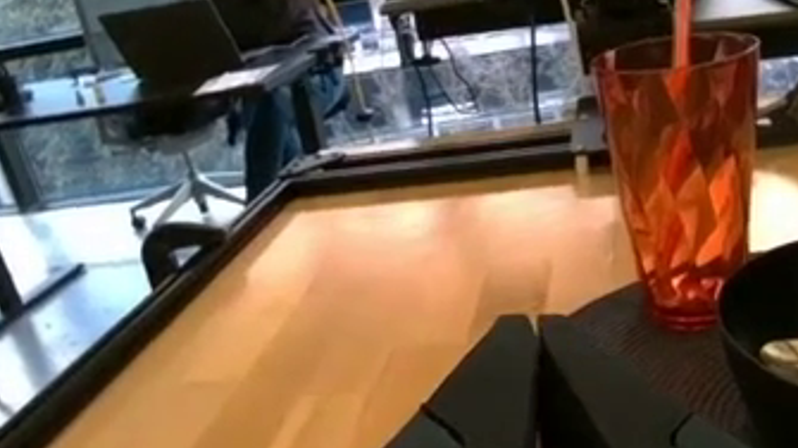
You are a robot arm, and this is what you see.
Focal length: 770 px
Swinging the camera to the left, is the laptop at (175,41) lost from view earlier or later than the middle of the current shot?
Answer: Later.
Under the convention that brightness falls off with distance from the lens in a depth image, which object shows up more dimly, the orange faceted cup or the laptop?
Answer: The laptop.
Is the orange faceted cup's pixel column index in the image higher than the laptop's?
Answer: Yes.
If someone denied that the orange faceted cup is nearer the camera than the laptop, would they be wrong or right?
Answer: Wrong.
